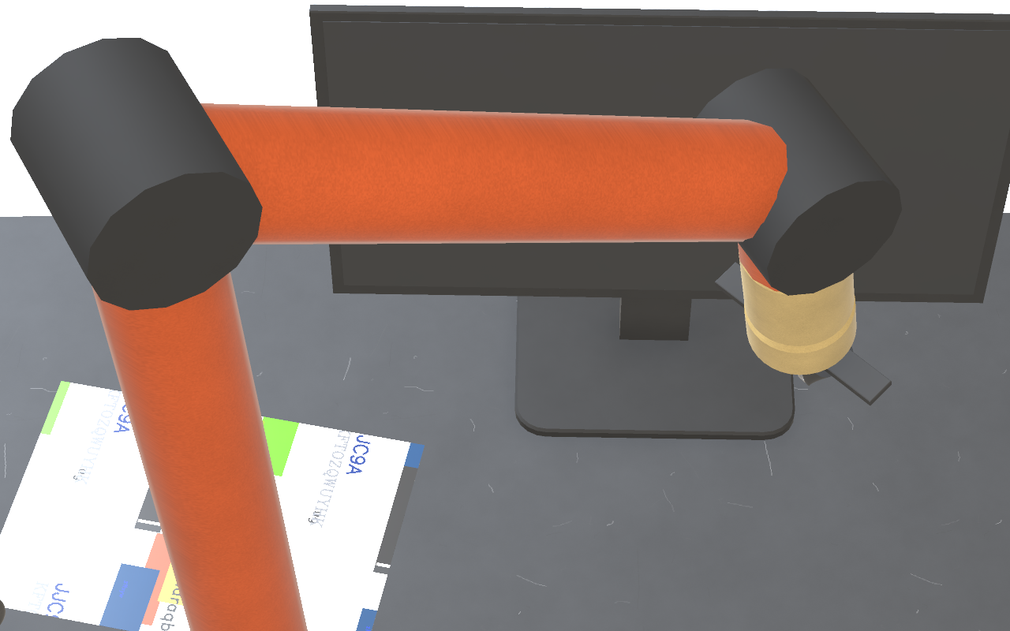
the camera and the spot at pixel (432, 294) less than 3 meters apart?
yes
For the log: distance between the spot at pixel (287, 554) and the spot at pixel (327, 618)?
Roughly 0.43 meters.
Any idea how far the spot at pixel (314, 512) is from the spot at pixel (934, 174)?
It comes to 0.53 meters.
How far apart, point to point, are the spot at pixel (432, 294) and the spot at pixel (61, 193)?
About 0.84 meters apart.
